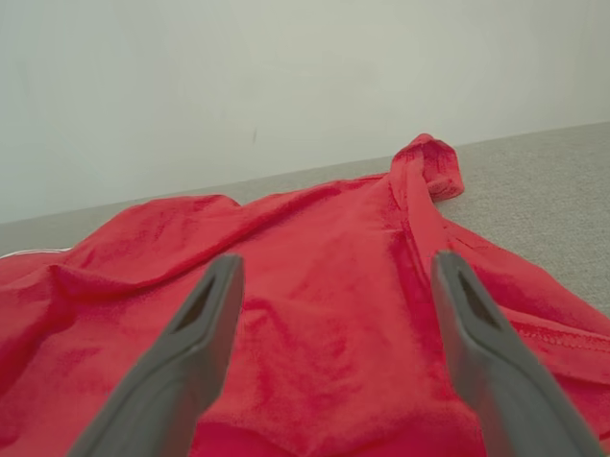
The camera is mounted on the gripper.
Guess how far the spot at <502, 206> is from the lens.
32.8 cm

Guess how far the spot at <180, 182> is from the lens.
69.3 cm

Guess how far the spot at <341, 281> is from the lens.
25.3 cm

